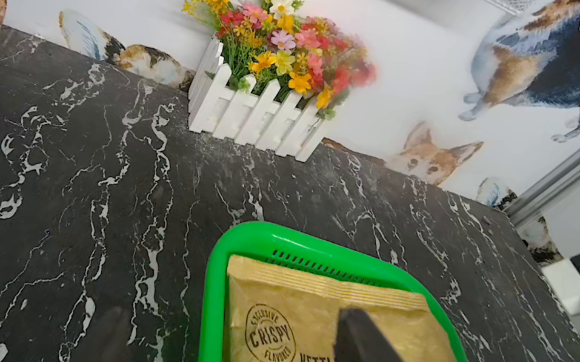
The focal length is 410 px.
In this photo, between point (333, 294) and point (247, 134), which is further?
point (247, 134)

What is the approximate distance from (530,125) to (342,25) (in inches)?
16.33

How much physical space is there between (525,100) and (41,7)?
79.8 centimetres

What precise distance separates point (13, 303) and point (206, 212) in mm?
220

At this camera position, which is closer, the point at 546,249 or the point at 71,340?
the point at 71,340

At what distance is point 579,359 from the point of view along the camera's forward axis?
0.727 m

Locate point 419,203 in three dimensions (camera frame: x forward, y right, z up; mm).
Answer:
(772, 221, -29)

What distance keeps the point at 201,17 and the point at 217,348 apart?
35.2 cm

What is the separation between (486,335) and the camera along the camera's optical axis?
2.119 feet

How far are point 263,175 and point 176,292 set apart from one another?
0.218 metres

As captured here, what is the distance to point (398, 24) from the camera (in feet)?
2.002

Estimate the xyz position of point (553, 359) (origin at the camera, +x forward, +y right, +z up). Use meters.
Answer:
(0.691, 0.368, -0.228)

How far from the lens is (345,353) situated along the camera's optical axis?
0.321 ft

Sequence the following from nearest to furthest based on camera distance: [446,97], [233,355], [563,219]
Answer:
[233,355] < [446,97] < [563,219]

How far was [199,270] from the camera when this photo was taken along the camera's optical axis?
1.502ft

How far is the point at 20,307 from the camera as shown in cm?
34.4

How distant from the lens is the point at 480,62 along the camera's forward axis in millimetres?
677

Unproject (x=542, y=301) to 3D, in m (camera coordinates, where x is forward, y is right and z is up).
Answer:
(0.779, 0.408, -0.174)

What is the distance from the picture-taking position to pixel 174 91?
0.604 meters

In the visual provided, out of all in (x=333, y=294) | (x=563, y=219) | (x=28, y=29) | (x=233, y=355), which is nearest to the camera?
(x=233, y=355)

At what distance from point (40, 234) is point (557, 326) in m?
0.769

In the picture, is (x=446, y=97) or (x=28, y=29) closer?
(x=28, y=29)

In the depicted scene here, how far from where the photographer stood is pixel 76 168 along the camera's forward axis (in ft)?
1.454
